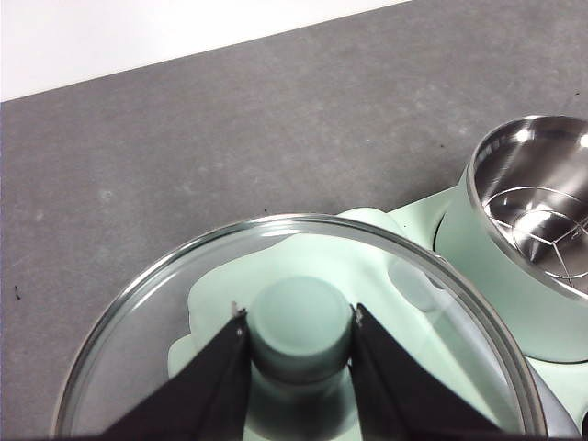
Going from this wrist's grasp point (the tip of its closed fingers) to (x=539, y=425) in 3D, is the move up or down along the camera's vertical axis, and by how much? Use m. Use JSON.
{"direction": "down", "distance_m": 0.037}

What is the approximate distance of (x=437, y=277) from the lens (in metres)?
0.17

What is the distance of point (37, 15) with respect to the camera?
45.1 centimetres

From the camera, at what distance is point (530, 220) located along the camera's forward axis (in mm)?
331

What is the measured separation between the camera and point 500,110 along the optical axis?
0.53m

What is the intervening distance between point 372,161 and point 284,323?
15.33 inches

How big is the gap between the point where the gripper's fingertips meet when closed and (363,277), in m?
0.07

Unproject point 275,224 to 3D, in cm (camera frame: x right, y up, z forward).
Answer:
(-1.2, -0.2, 18.8)

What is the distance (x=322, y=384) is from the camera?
0.346 feet

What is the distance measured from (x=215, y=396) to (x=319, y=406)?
0.04m

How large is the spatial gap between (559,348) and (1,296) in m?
0.44

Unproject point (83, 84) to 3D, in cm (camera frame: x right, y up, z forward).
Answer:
(-27.6, 17.3, 53.2)

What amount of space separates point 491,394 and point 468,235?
0.470 feet

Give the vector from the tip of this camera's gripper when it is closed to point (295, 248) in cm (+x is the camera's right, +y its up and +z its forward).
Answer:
(-0.3, 1.7, 6.6)

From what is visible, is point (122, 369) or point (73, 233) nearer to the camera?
point (122, 369)

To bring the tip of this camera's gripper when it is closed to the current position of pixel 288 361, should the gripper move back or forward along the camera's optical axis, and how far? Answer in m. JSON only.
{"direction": "back", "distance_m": 0.025}

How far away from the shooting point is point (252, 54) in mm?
583

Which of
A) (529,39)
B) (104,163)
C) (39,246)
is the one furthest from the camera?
(529,39)

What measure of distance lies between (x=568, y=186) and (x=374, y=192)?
0.584 feet

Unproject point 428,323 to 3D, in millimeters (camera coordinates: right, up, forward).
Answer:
(54, -44, 177)

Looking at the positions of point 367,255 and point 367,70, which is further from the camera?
point 367,70

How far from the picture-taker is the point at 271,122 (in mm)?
504

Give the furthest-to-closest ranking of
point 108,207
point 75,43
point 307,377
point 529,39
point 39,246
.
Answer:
point 529,39 → point 75,43 → point 108,207 → point 39,246 → point 307,377

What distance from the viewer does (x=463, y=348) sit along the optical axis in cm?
16.6

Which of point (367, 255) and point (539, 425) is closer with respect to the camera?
point (539, 425)

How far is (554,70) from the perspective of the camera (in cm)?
58.2

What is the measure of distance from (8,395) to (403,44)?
61.3cm
